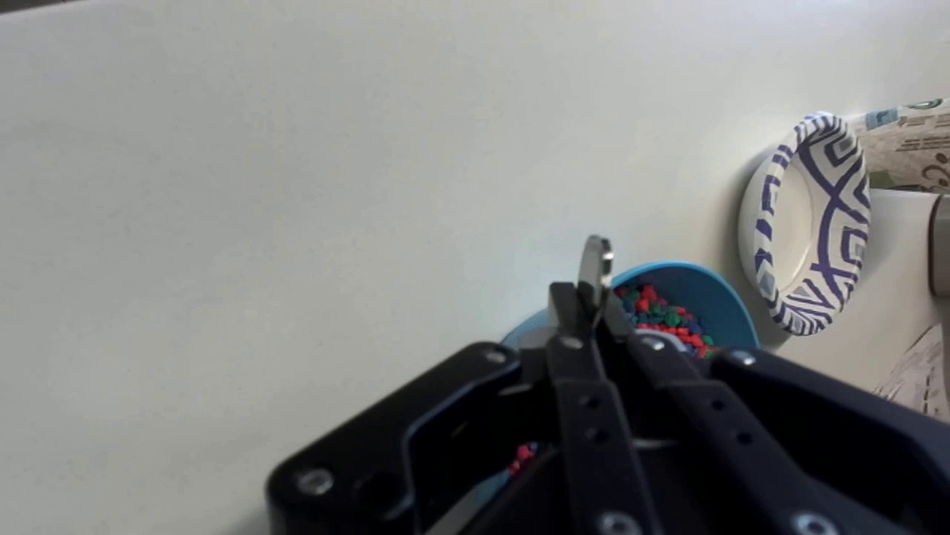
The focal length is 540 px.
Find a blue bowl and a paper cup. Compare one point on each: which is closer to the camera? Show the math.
Blue bowl: at (720, 306), depth ≈ 26.3 cm
Paper cup: at (910, 144), depth ≈ 40.1 cm
Compare the depths: 26.3 < 40.1
Answer: blue bowl
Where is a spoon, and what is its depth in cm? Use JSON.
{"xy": [596, 267], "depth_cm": 15.0}
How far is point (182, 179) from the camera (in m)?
0.183
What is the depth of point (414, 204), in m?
0.234
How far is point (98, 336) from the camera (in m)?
0.175
